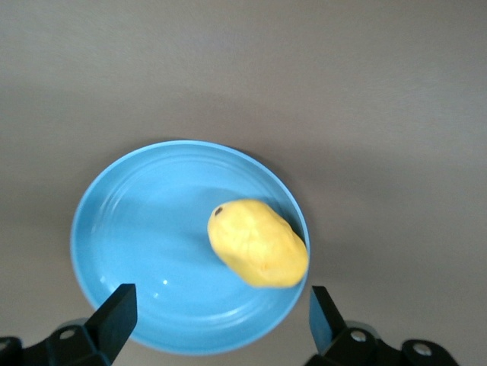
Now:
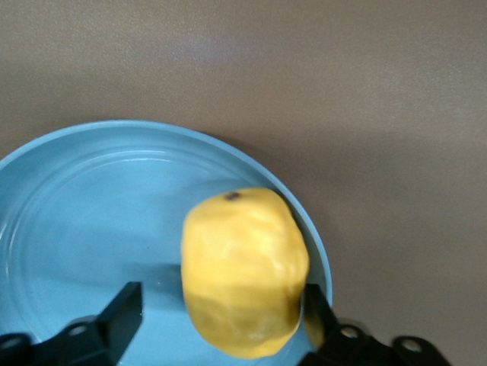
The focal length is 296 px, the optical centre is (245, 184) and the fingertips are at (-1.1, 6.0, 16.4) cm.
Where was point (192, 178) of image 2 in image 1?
[220, 174]
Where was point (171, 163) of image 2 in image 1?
[208, 165]
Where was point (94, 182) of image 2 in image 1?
[159, 177]
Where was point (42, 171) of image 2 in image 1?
[129, 170]
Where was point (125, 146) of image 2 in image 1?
[179, 154]
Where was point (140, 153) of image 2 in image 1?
[189, 159]
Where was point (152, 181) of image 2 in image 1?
[195, 177]
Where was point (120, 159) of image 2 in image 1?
[176, 163]
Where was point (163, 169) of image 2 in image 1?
[203, 169]
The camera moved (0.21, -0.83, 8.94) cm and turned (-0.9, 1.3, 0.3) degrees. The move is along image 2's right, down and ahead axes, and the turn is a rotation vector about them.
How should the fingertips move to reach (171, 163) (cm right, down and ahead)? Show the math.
Match in image 1: (208, 165)
Lens distortion: small
Without the rotation = (208, 165) rotated by (0.9, -1.3, -0.3) degrees = (201, 160)
Parallax in x = 201 - 171 = 30 px
Pixels from centre = 201 - 245 = -44 px
Depth = (focal length · move right - pixels from centre · move ahead) / parallax = (296 · 0.21 - (-44) · 8.94) / 30 = (62.16 - (-393.36)) / 30 = 455.52 / 30 = 15.2 cm
Right of the camera = (x - centre x) · depth / focal length = (171 - 245) · 15.2 / 296 = -3.8 cm
Down from the camera = (y - centre y) · depth / focal length = (163 - 184) · 15.2 / 296 = -1.1 cm
Offset = (right, down, depth) - fingertips = (-3.8, -1.1, 15.2) - (-1.1, 6.0, 16.4) = (-2.7, -7.1, -1.2) cm
Is that point where the fingertips would close? no
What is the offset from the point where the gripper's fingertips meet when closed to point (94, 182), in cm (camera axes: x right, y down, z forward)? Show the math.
Match in image 1: (159, 177)
Lens distortion: small
Without the rotation = (159, 177) rotated by (0.9, -1.3, -0.3) degrees = (152, 173)
Parallax in x = 152 - 94 = 58 px
Pixels from centre = 152 - 245 = -93 px
Depth = (focal length · move right - pixels from centre · move ahead) / parallax = (296 · 0.21 - (-93) · 8.94) / 58 = (62.16 - (-831.42)) / 58 = 893.58 / 58 = 15.4 cm
Right of the camera = (x - centre x) · depth / focal length = (94 - 245) · 15.4 / 296 = -7.9 cm
Down from the camera = (y - centre y) · depth / focal length = (182 - 184) · 15.4 / 296 = -0.1 cm
Offset = (right, down, depth) - fingertips = (-7.9, -0.1, 15.4) - (-1.1, 6.0, 16.4) = (-6.8, -6.1, -1.0) cm
Is that point where the fingertips would close? no
